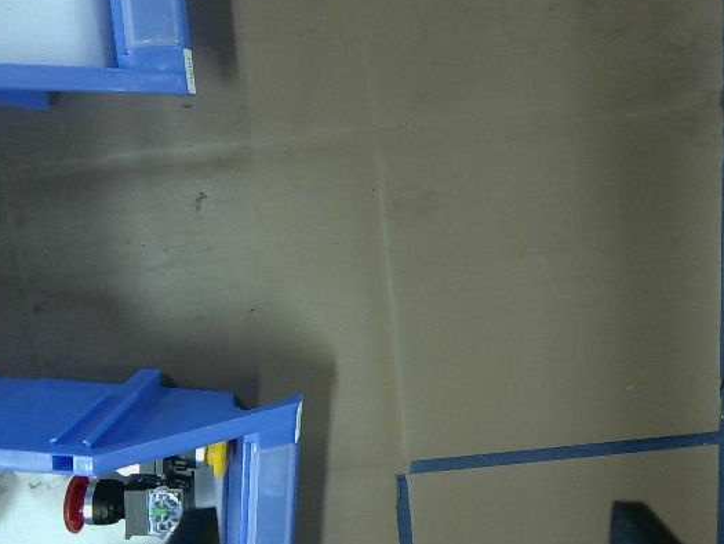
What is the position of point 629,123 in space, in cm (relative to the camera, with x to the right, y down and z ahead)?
(17.7, -9.8, 42.3)

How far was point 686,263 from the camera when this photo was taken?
43.8cm

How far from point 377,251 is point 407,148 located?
7.2 cm

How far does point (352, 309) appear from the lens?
1.464 feet

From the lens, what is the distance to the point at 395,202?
0.433 m

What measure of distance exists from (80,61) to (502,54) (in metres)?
0.263

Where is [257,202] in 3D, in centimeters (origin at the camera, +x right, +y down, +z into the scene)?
(-7.1, -4.7, 43.4)

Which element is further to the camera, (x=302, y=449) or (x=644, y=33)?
(x=302, y=449)

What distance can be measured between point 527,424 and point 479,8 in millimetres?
286

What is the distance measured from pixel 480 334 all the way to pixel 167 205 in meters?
0.234

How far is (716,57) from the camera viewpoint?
41.5 cm

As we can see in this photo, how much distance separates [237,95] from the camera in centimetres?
42.2

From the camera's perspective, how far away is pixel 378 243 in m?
0.438

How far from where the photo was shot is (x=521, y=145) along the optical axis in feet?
1.398

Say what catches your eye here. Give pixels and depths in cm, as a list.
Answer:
- button box [264, 510]: 40.3 cm

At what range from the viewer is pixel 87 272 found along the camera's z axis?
443mm
